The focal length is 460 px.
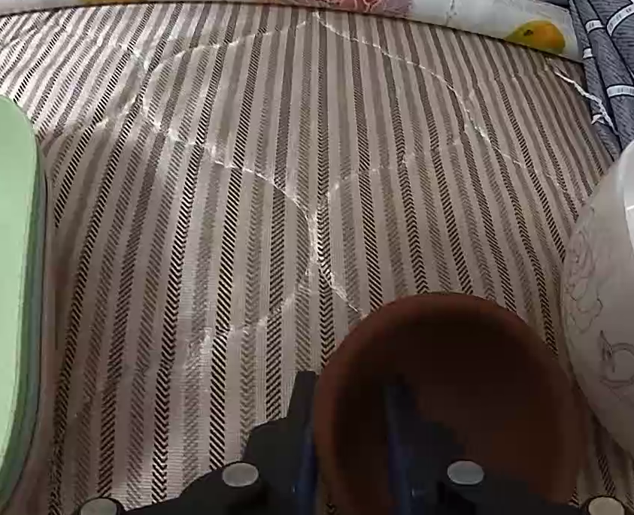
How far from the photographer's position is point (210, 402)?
122mm

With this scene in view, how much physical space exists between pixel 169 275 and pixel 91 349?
0.034 metres

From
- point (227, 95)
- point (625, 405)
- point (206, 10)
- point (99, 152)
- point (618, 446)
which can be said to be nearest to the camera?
point (625, 405)

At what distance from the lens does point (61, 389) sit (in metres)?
0.116

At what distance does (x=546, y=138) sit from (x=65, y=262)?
215mm

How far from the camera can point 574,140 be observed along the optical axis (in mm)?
207

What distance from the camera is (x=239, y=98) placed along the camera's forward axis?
0.184 meters

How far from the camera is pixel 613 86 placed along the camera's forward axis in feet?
0.649

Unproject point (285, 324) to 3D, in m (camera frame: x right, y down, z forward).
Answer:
(-0.009, 0.020, 0.137)

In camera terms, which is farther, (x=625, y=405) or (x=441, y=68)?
(x=441, y=68)

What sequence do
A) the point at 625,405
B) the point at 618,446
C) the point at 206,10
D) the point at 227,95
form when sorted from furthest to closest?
the point at 206,10 > the point at 227,95 > the point at 618,446 > the point at 625,405

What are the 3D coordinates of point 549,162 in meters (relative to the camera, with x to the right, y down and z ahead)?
(0.108, -0.045, 0.194)

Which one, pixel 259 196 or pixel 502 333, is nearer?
pixel 502 333

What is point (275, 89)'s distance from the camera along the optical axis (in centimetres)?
19.0

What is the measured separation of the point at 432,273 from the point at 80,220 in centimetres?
12.2

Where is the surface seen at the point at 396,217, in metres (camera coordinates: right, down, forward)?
(0.028, -0.014, 0.163)

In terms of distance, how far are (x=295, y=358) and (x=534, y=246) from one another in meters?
0.103

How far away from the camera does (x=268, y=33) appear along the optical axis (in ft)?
0.695

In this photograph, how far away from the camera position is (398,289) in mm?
148

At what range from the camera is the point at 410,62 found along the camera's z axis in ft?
0.708

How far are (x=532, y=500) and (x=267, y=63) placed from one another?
7.72 inches

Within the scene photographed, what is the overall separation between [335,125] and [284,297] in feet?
0.261

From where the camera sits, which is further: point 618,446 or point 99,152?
point 99,152
